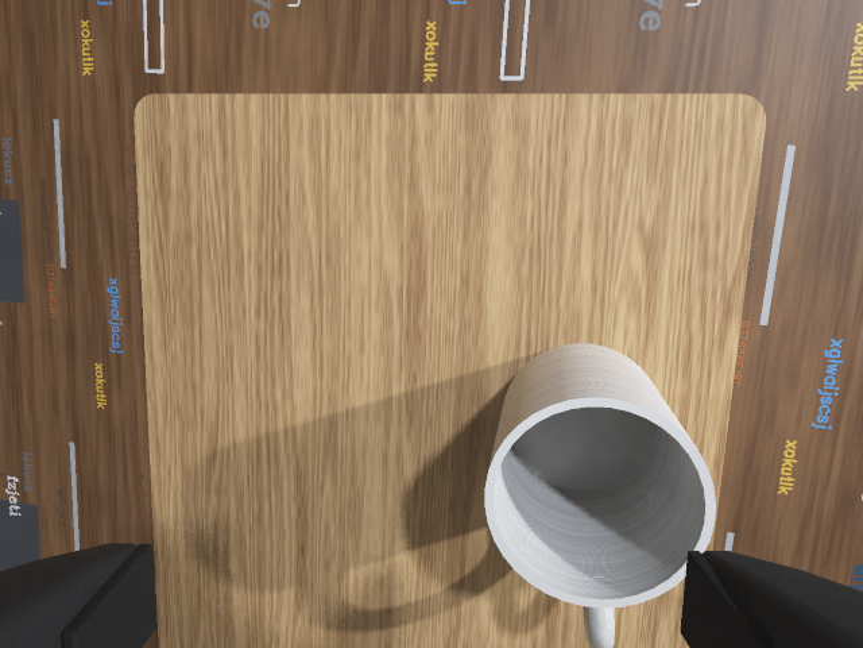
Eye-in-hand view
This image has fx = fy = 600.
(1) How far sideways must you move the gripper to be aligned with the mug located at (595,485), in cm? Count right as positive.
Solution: +7.7
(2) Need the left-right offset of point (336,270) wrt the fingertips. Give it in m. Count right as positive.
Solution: -0.041
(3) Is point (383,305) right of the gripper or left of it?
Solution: left
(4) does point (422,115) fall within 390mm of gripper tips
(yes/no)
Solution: Yes
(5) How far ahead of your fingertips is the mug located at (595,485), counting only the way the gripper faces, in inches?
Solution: 6.6
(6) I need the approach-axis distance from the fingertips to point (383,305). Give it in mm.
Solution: 191
